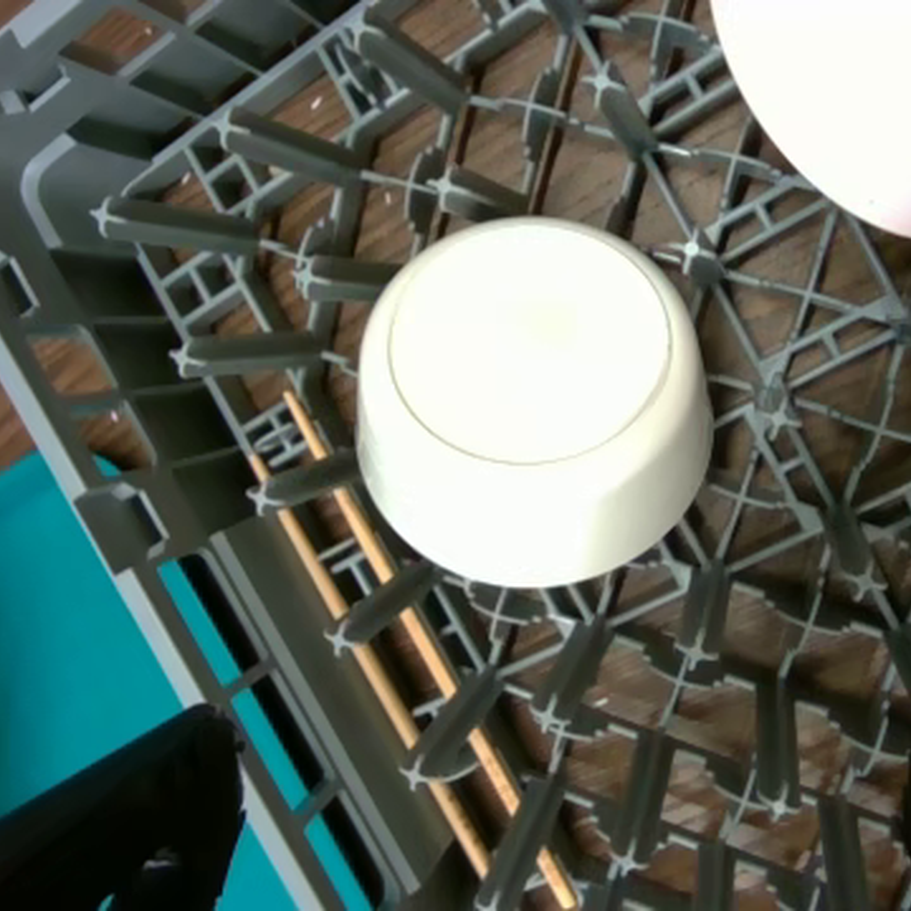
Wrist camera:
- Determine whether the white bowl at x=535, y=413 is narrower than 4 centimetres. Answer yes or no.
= no
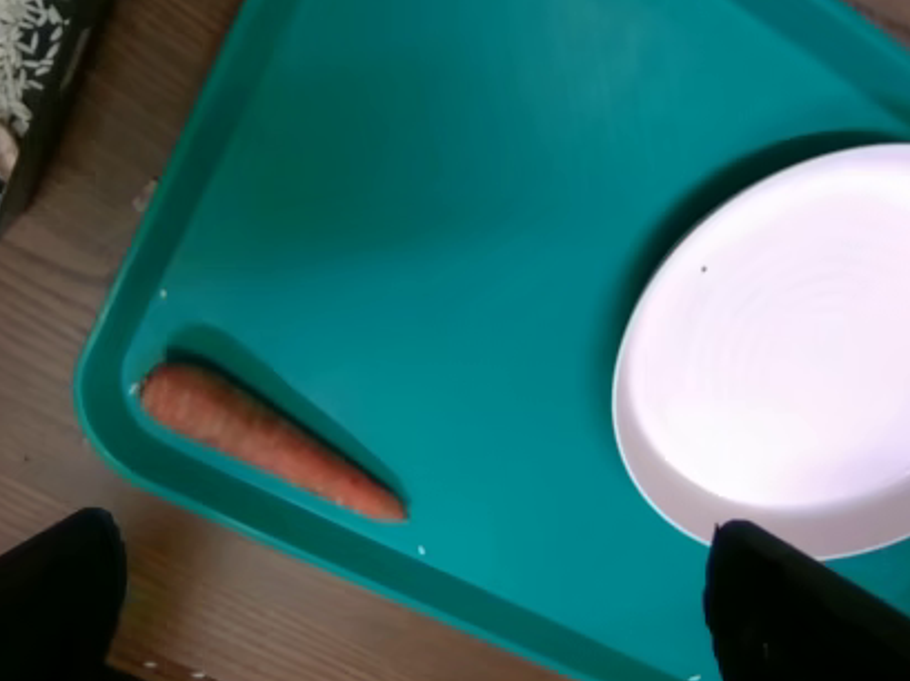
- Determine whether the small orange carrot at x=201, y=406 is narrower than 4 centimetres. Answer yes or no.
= yes
